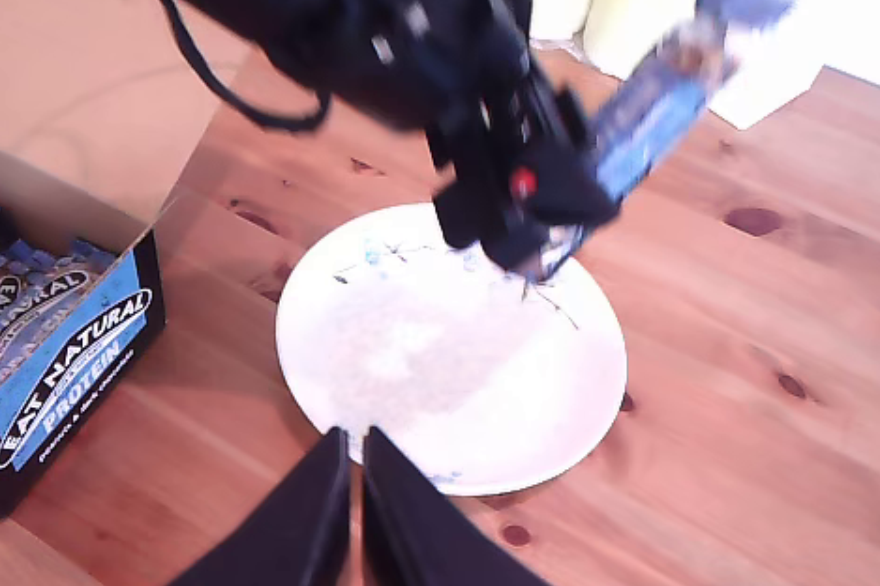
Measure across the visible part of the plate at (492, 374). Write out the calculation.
Real size ≈ 19.1 cm
Edges: (283, 291), (615, 418)
Apparent size = √((615 − 283)² + (418 − 291)²) = 355 px
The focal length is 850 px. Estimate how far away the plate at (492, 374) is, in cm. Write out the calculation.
Depth = focal length × real size / apparent size = 850 × 19.1 / 355 = 45.7 cm
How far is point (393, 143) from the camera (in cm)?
62.2
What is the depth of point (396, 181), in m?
0.596
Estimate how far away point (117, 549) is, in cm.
41.8
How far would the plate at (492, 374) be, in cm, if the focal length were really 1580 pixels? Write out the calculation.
Depth = focal length × real size / apparent size = 1580 × 19.1 / 355 = 85.0 cm
